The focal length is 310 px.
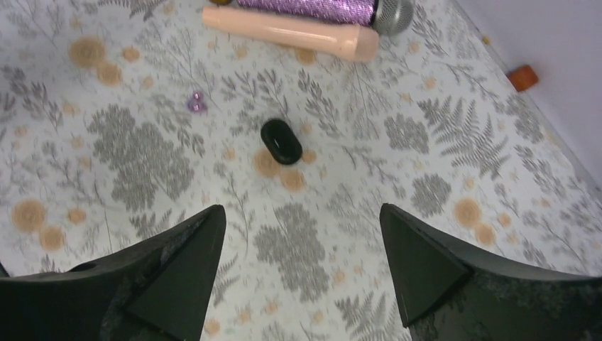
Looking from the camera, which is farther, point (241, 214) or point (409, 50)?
point (409, 50)

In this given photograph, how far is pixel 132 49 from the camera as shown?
40.9 cm

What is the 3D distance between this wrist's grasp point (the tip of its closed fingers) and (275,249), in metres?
0.268

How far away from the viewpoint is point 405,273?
113 millimetres

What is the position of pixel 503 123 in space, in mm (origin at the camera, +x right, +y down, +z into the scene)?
(296, -75, 451)

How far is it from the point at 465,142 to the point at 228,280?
0.381 m

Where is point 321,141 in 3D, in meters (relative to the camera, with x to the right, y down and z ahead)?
(0.025, -0.044, 0.422)

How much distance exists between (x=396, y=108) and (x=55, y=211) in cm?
46.9

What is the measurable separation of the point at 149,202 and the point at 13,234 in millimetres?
165

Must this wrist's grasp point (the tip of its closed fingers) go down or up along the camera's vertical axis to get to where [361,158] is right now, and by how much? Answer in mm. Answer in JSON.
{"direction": "up", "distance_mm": 39}

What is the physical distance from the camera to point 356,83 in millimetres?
435

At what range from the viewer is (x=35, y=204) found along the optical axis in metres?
0.380

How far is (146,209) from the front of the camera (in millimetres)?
392

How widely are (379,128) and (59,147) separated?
42.2 cm

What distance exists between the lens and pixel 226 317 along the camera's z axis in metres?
0.389

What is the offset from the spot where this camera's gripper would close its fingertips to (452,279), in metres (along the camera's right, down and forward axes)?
(0.039, 0.009, -0.072)

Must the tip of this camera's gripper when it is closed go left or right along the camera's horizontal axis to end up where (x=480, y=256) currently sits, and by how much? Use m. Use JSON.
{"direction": "right", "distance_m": 0.049}

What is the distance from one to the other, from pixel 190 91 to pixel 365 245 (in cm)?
31.3

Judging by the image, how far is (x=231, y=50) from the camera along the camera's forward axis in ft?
1.385

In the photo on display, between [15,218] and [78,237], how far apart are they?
79 millimetres

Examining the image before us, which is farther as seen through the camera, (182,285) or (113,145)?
(113,145)

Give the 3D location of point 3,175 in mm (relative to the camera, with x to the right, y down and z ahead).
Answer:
(-375, 1, 380)

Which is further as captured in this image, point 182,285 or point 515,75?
point 515,75

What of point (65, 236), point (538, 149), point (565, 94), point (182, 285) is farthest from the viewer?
point (538, 149)

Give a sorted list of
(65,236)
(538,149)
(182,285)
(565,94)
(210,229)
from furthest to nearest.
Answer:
(538,149), (565,94), (65,236), (210,229), (182,285)

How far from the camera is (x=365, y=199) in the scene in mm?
421

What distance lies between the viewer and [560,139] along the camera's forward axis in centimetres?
45.8
